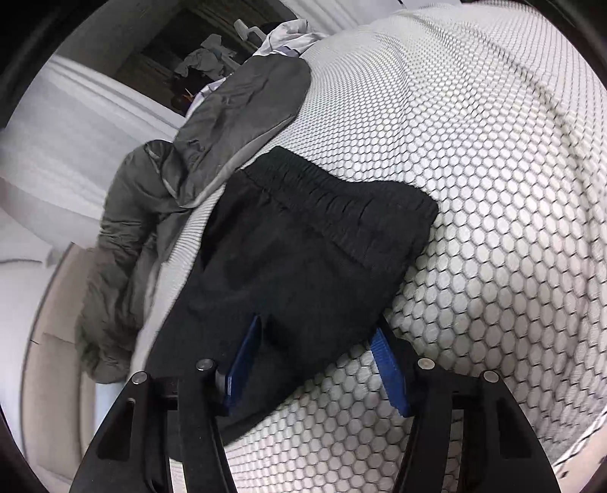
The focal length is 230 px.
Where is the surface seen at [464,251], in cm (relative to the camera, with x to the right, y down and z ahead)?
(9.2, -0.5, 11.9)

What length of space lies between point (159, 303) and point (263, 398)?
2.043 ft

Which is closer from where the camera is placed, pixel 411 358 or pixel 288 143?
pixel 411 358

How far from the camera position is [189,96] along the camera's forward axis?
1976mm

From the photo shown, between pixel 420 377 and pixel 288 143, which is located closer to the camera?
pixel 420 377

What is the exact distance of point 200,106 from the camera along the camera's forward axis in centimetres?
72.3

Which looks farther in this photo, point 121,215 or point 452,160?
point 121,215

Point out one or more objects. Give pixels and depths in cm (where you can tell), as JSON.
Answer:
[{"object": "gathered waistband", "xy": [341, 197]}, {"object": "bed cover", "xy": [493, 189], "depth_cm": 11.6}, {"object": "pants", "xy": [303, 247]}, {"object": "jacket", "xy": [228, 124]}]

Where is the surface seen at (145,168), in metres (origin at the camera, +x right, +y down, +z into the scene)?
(-0.541, -0.294, 0.572)

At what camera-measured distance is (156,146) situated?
23.02 inches

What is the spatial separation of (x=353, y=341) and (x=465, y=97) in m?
0.242

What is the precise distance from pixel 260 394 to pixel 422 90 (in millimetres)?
334

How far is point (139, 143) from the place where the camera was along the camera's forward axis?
114.6 centimetres

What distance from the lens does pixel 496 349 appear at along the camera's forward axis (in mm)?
87

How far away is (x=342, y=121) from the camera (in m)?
0.274

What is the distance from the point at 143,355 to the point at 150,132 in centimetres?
140.0

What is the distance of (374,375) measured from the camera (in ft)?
0.395

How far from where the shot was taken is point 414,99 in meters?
0.196
